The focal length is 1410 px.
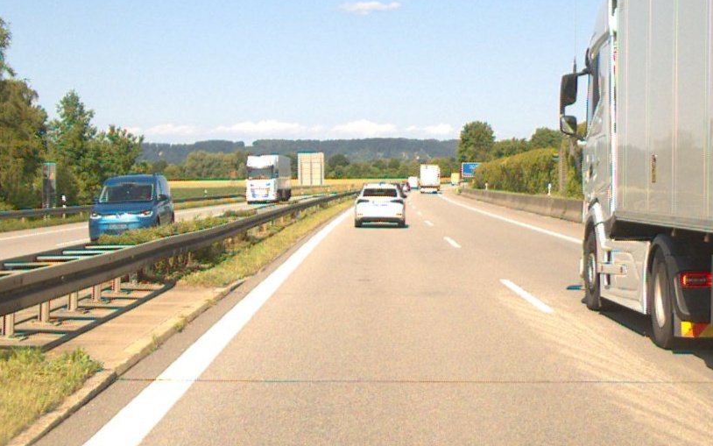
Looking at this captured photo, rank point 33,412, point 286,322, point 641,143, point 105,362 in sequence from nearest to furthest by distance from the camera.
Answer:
1. point 33,412
2. point 105,362
3. point 641,143
4. point 286,322

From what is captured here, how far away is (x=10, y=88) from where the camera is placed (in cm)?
6907

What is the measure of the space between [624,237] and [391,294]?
421 centimetres

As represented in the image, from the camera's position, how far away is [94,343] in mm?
12352

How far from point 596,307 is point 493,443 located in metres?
9.23

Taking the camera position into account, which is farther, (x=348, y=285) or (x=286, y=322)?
(x=348, y=285)

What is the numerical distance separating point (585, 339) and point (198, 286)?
23.1 feet

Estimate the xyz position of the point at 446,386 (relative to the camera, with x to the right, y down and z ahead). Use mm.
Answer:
(668, 1153, 10484)

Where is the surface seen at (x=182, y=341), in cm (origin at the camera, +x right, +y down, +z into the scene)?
(-162, 106, 1334)

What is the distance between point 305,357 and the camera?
1224cm

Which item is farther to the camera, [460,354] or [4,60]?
[4,60]

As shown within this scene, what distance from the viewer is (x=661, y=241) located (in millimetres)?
13679

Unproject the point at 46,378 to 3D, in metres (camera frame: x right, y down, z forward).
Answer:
(-2.17, 1.03, 10.04)

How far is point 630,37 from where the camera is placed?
14.9 meters

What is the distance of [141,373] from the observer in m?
11.2

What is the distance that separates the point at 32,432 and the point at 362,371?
358 cm

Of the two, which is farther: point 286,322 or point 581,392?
point 286,322

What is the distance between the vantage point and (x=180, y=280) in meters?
19.7

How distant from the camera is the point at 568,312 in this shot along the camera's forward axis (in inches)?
651

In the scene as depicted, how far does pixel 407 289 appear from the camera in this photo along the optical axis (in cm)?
1987

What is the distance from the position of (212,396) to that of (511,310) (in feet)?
23.9

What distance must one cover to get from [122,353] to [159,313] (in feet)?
11.5

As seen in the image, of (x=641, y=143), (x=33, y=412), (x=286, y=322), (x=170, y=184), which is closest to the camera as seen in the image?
(x=33, y=412)
